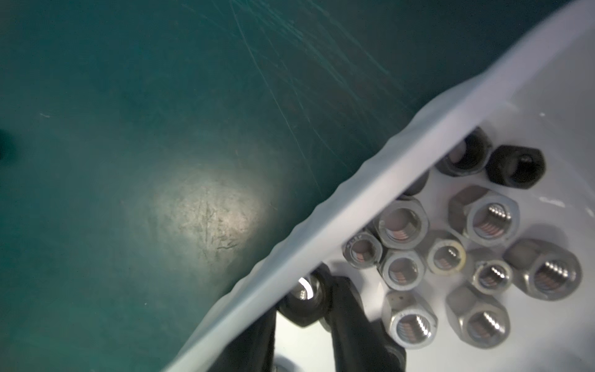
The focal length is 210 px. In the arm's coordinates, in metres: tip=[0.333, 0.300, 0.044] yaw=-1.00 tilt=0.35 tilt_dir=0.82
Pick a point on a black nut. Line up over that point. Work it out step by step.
Black nut: at (302, 301)
Spot straight below the gripper: (306, 302)
Error right in the picture ≈ -0.002 m
Error up in the picture ≈ 0.005 m
Picture right, in the arm's axes = (cos(yaw), sin(yaw)) = (cos(-1.00), sin(-1.00)) = (0.540, -0.841)
Picture up, in the arm's axes = (-sin(yaw), cos(yaw)) = (0.841, 0.540)
Move = error right * picture right + error up * picture up = -0.002 * (0.540, -0.841) + 0.005 * (0.841, 0.540) = (0.003, 0.004) m
Goal = tip + move = (0.333, 0.300) + (0.003, 0.004) = (0.336, 0.304) m
Length of the move = sqrt(0.003^2 + 0.004^2) = 0.005 m
Lined up already (within 0.02 m)? 0.005 < 0.02, so yes
